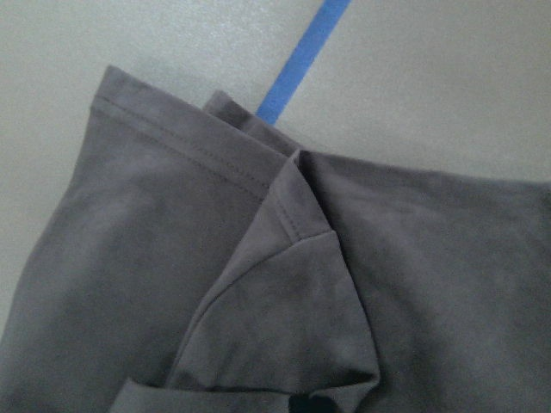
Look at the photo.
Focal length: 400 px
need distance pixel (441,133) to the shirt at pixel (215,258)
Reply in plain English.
A string stretched from pixel (441,133) to the shirt at pixel (215,258) would measure 10.6 centimeters.
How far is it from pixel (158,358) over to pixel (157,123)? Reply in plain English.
The real-world distance between pixel (158,358) and pixel (157,123) is approximately 10.3 centimeters.
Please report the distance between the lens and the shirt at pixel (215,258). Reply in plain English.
The depth at the shirt at pixel (215,258) is 17.0 centimeters.
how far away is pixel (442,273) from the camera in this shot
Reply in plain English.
Relative to the camera, pixel (442,273) sits at a depth of 15.0 centimeters.
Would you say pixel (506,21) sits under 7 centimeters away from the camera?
No
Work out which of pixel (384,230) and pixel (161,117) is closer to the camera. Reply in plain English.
From the camera's viewpoint, the closer of pixel (384,230) and pixel (161,117) is pixel (384,230).
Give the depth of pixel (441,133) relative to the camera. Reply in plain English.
In this image, the depth of pixel (441,133) is roughly 16.0 centimeters.
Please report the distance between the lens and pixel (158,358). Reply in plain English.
Pixel (158,358) lies at roughly 17.4 centimeters from the camera.
